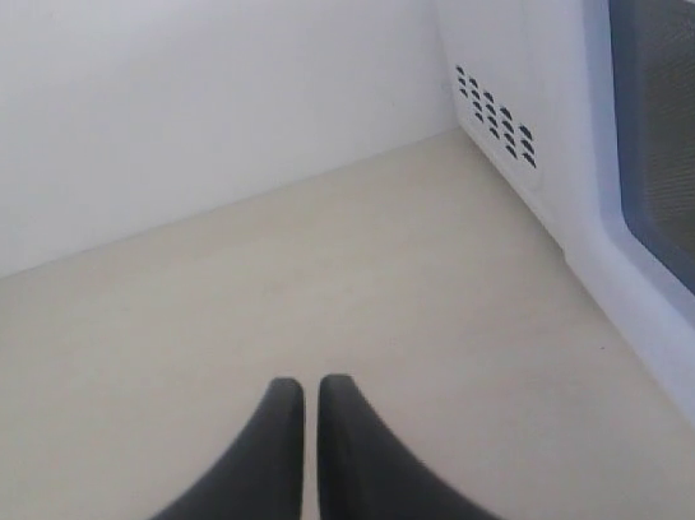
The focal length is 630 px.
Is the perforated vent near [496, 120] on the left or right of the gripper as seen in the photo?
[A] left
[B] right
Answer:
[B] right
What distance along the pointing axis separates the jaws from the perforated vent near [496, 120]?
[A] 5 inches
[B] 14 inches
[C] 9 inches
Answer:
[B] 14 inches
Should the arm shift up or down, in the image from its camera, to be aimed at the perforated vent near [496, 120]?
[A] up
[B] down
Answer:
[A] up
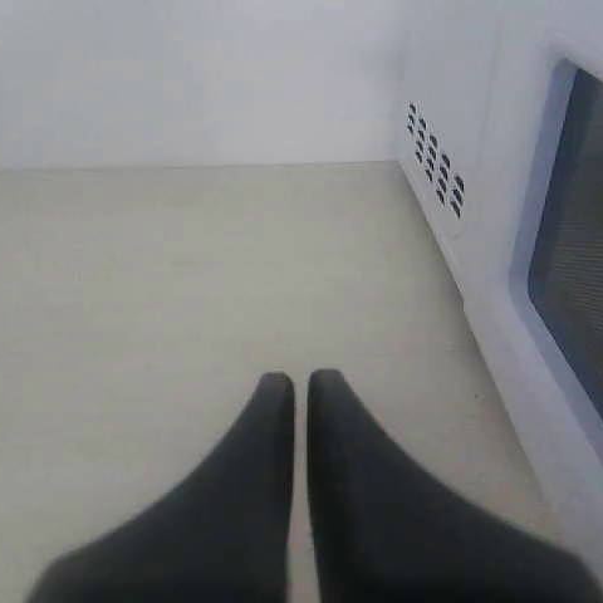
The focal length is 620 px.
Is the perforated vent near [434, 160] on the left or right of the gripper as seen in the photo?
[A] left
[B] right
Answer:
[B] right
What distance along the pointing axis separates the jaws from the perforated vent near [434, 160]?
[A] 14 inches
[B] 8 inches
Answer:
[A] 14 inches
